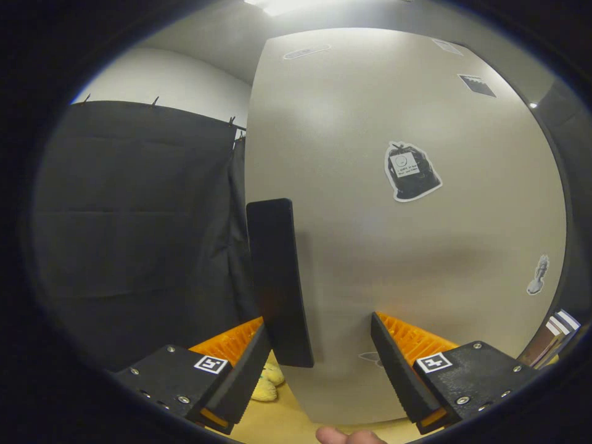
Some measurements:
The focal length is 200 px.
Question: Out of the spot at pixel (194, 103) and the spot at pixel (198, 321), which one is the farther away? Answer in a sentence.
Answer: I'd go with the spot at pixel (194, 103).

Question: Out of the spot at pixel (224, 175) and the spot at pixel (215, 266), which one is the farther away? Answer in a sentence.
Answer: I'd go with the spot at pixel (224, 175).

Question: The spot at pixel (190, 121) is how far from the camera? Tell me briefly.
Answer: About 93.5 centimeters.

Question: How far from the camera would you say the spot at pixel (184, 179) is? Tell me briefly.
Answer: About 88.4 centimeters.

Question: How far back from the lens is the spot at pixel (187, 240)? Tell me briefly.
Answer: Depth: 84.3 centimeters.

Question: Any idea how far the spot at pixel (215, 266) is from the spot at pixel (224, 175)? Tell me briefly.
Answer: ~57.8 centimeters

